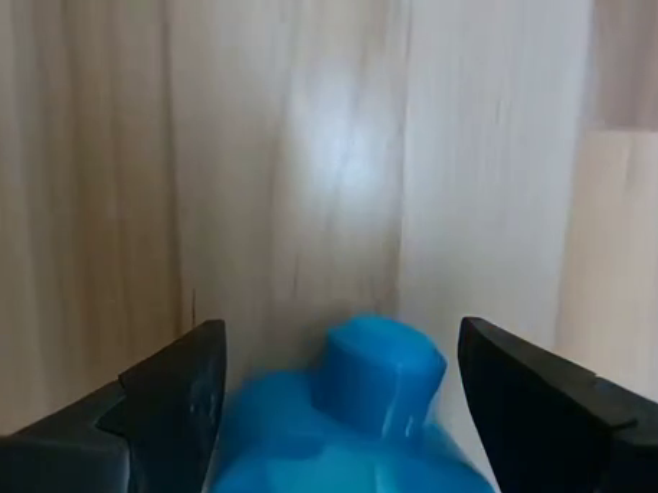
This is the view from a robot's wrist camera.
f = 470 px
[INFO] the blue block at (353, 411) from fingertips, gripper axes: 0.1 inches right, 0.3 inches down, 0.5 inches back.
